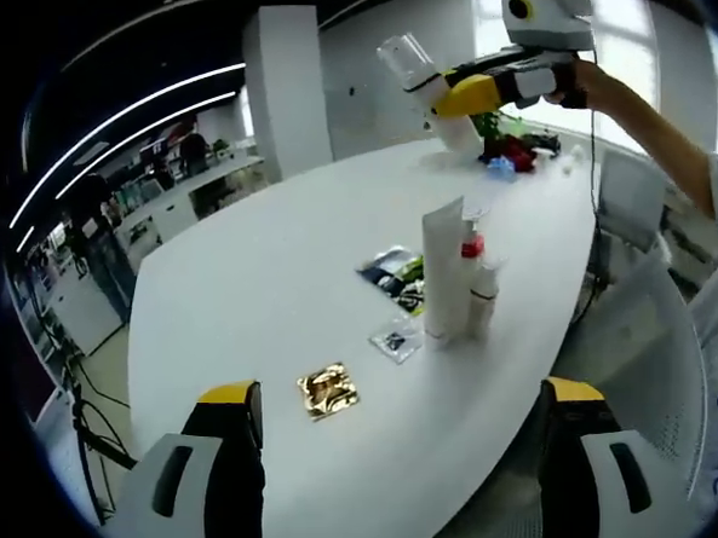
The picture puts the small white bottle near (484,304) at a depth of 25 cm.
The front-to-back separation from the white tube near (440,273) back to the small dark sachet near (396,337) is 10 cm.
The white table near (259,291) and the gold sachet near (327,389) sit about 25 cm from each other.
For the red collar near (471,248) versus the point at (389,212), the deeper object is the point at (389,212).
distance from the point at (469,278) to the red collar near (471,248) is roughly 3 cm
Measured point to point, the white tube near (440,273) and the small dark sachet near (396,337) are 14 cm apart.
